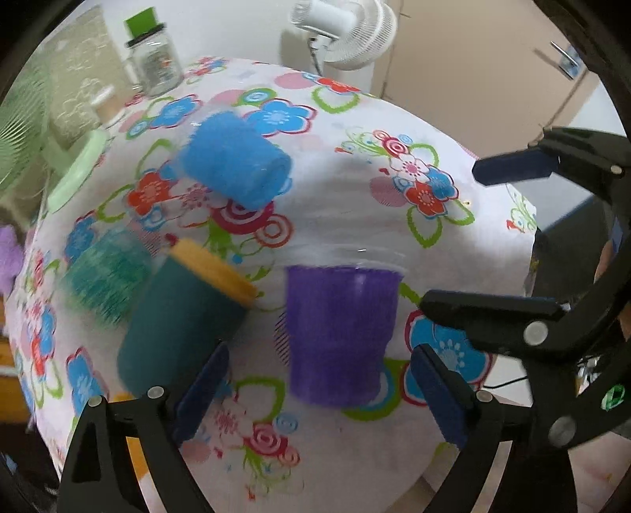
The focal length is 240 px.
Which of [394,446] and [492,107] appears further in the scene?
[492,107]

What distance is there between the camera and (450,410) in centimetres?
6.8

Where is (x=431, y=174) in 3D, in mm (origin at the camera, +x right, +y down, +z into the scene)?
(114, -101, 210)

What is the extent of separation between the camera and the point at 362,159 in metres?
0.212

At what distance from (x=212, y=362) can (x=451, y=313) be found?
0.316ft

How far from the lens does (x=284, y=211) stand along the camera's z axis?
7.62 inches

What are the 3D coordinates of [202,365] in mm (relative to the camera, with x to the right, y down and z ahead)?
(-47, 37, 86)

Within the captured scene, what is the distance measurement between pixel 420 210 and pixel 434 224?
18 millimetres

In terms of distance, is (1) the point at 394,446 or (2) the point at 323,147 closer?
(1) the point at 394,446

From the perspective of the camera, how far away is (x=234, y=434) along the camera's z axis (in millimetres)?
142

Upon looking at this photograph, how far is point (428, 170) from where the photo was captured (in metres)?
0.212

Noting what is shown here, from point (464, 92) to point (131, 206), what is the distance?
126.3 cm

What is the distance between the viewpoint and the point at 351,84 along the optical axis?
90.5 cm

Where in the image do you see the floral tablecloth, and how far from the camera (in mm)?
(355, 197), 199 mm

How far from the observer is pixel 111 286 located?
0.420 ft

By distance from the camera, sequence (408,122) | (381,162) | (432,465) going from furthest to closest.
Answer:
1. (408,122)
2. (381,162)
3. (432,465)

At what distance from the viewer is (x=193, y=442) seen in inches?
5.43

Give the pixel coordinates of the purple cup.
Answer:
(339, 336)
